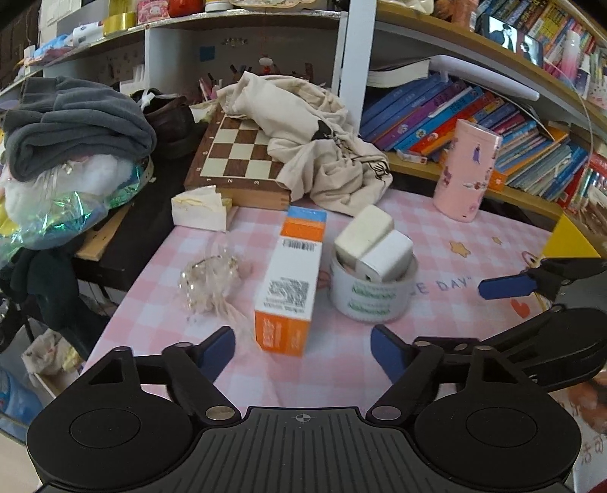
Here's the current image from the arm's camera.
The pink tin at <469, 171> stays where it is. Does the white-and-orange box at <292, 281> need to move up or down in the image to get there?
A) down B) up
Answer: B) up
Does the white-and-orange box at <292, 281> come in wider than 0.09 m?
A) Yes B) No
Answer: B) No
In camera terms, the target is the pink tin at <469, 171>: what left/right, up/down and forward/back move should the pink checked worktop at <455, 316> make to get there?
A) right by 0.098 m / up by 0.204 m / forward by 0.107 m B) left by 0.098 m / up by 0.204 m / forward by 0.107 m C) right by 0.098 m / down by 0.204 m / forward by 0.107 m D) left by 0.098 m / down by 0.204 m / forward by 0.107 m
Answer: A) right by 0.098 m / up by 0.204 m / forward by 0.107 m
For a robot that picked up the pink tin at <469, 171>, which way would it carry it to reach the tape roll, left or right in the frame?
A) right B) left
Answer: B) left
